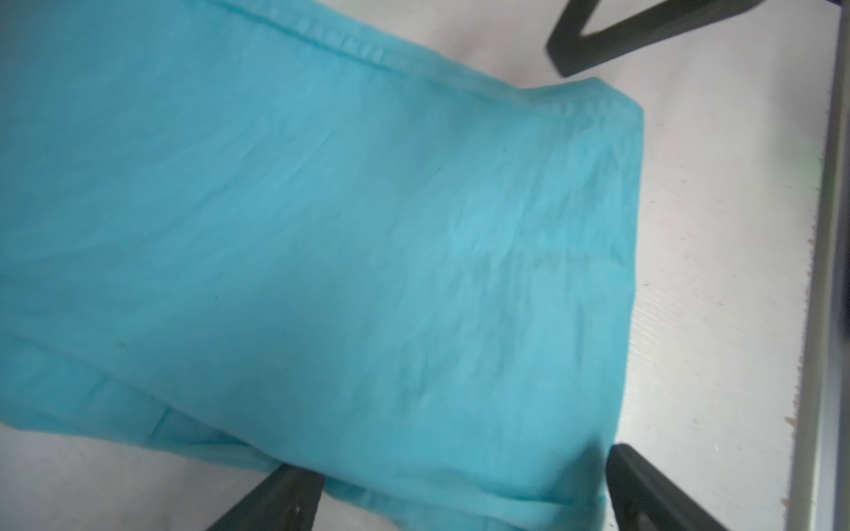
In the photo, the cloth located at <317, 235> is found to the left of the gripper.
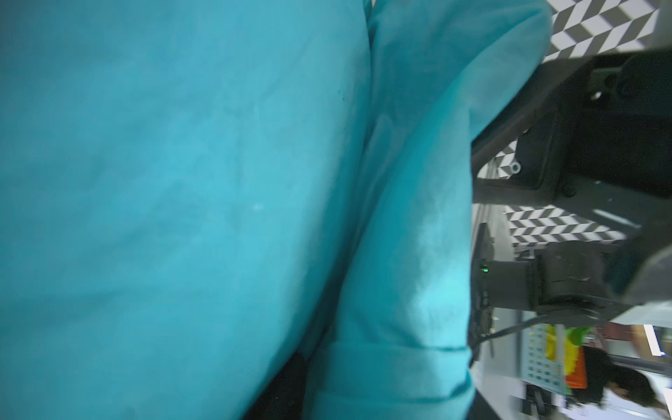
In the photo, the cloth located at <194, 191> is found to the left of the gripper.
